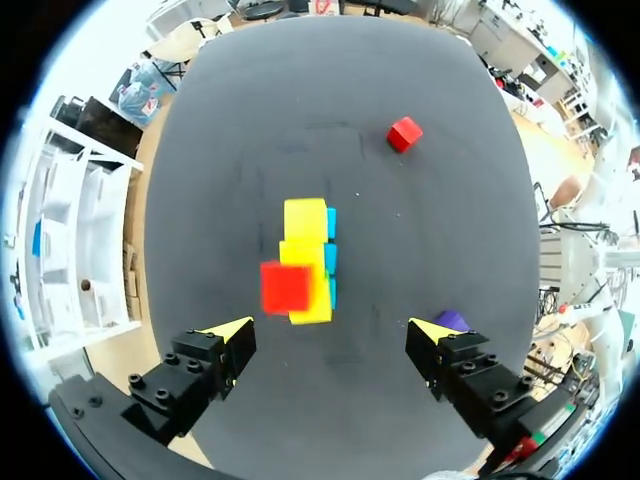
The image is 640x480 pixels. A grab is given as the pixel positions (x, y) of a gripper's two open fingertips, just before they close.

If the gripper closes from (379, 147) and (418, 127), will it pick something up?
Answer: Yes

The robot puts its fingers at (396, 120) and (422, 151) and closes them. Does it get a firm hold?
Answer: Yes

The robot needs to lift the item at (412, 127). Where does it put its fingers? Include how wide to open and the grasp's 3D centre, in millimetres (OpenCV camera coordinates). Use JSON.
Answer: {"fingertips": [[382, 126], [417, 157]], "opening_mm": 61, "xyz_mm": [90, -133, 238]}

